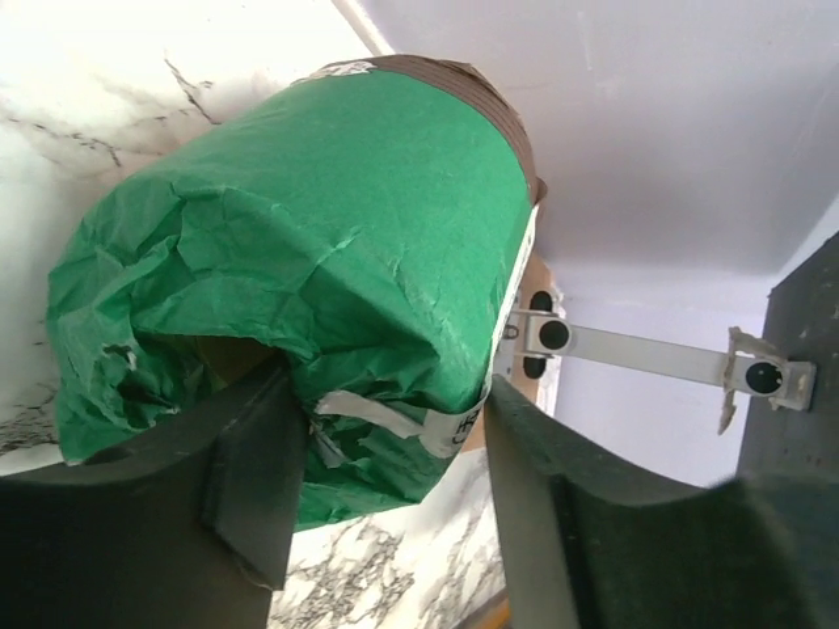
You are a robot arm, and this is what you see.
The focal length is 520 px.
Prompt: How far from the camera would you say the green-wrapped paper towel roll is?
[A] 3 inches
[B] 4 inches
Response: [B]

